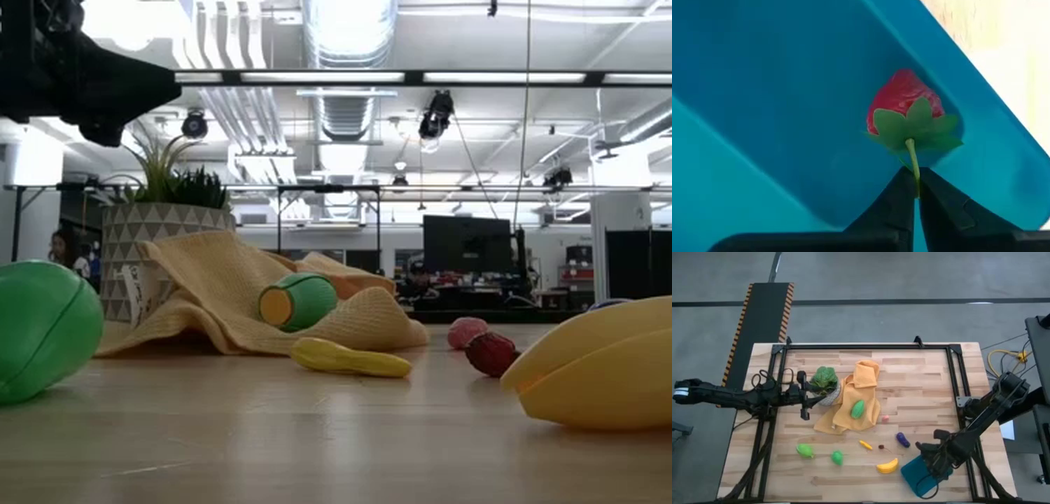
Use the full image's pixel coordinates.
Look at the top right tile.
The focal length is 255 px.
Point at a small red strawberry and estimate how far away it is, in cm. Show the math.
Pixel: (902, 96)
Edges: (877, 92), (934, 148)
Span in pixels = √((934 − 877)² + (148 − 92)²) = 80 px
Physical span ≈ 3.6 cm
Depth = focal length × physical span ÷ span in pixels = 255 × 3.6 ÷ 80 = 11.5 cm
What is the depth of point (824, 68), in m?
0.128
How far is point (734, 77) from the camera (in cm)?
13.0
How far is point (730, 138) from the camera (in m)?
0.140
